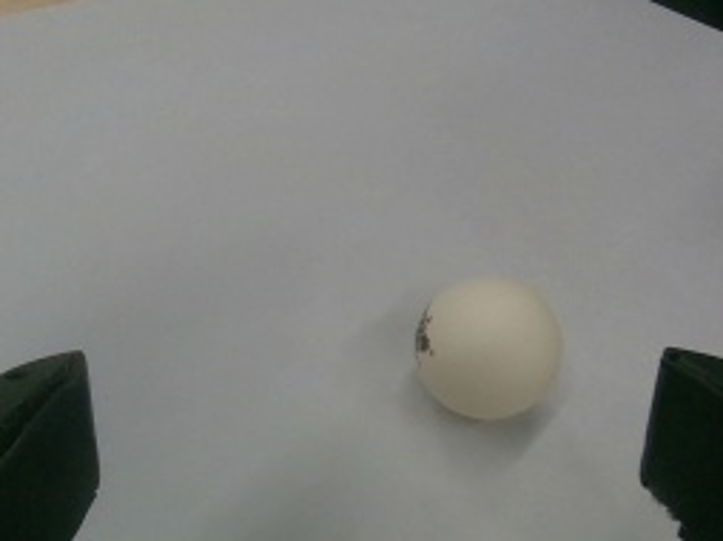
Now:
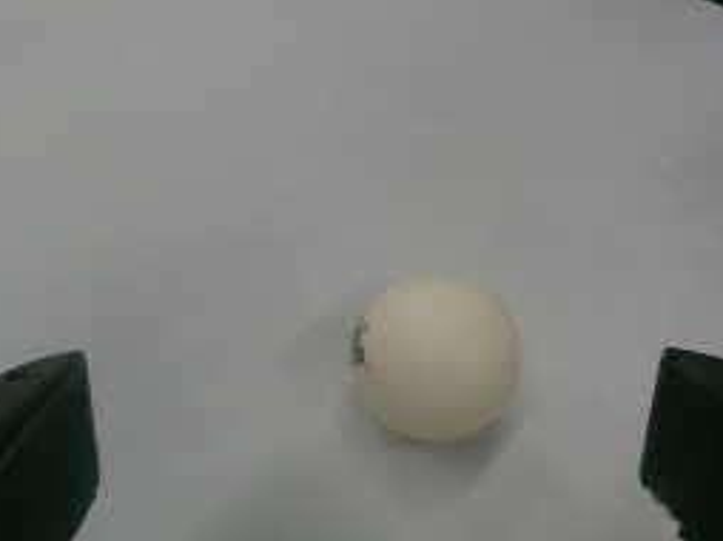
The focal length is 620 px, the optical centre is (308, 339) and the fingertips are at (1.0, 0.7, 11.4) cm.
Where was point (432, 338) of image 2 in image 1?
[488, 329]
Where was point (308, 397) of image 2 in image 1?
[374, 381]
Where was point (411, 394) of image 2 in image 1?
[468, 377]
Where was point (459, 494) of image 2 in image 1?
[504, 469]
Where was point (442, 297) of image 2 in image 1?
[497, 295]
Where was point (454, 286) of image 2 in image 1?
[506, 287]
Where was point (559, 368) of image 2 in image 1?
[592, 365]
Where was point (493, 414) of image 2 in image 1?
[537, 398]
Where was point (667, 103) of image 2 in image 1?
[692, 133]
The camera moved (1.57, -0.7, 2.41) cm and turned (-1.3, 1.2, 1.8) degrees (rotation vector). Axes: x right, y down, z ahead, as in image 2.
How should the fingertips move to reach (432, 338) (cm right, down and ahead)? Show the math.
In image 1: (488, 329)
Lens distortion: small
Without the rotation = (488, 329) rotated by (1.3, -1.2, -1.8) degrees = (474, 310)
Parallax in x = 474 - 432 = 42 px
Pixels from centre = 474 - 308 = 166 px
Depth = (focal length * move right - pixels from centre * move ahead) / parallax = (620 * 1.57 - 166 * 2.41) / 42 = (973.4 - 400.06) / 42 = 573.34 / 42 = 13.7 cm
Right of the camera = (x - centre x) * depth / focal length = (432 - 308) * 13.7 / 620 = 2.7 cm
Down from the camera = (y - centre y) * depth / focal length = (338 - 339) * 13.7 / 620 = 0.0 cm
From the fingertips = (right, down, depth) - fingertips = (2.7, 0.0, 13.7) - (1.0, 0.7, 11.4) = (1.7, -0.7, 2.3) cm
Between the fingers? no
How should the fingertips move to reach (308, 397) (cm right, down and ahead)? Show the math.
In image 1: (374, 381)
Lens distortion: small
Without the rotation = (374, 381) rotated by (1.3, -1.2, -1.8) degrees = (362, 365)
Parallax in x = 362 - 308 = 54 px
Pixels from centre = 362 - 308 = 54 px
Depth = (focal length * move right - pixels from centre * move ahead) / parallax = (620 * 1.57 - 54 * 2.41) / 54 = (973.4 - 130.14) / 54 = 843.26 / 54 = 15.6 cm
Right of the camera = (x - centre x) * depth / focal length = (308 - 308) * 15.6 / 620 = 0.0 cm
Down from the camera = (y - centre y) * depth / focal length = (397 - 339) * 15.6 / 620 = 1.5 cm
From the fingertips = (right, down, depth) - fingertips = (0.0, 1.5, 15.6) - (1.0, 0.7, 11.4) = (-1.0, 0.8, 4.2) cm
Between the fingers? no
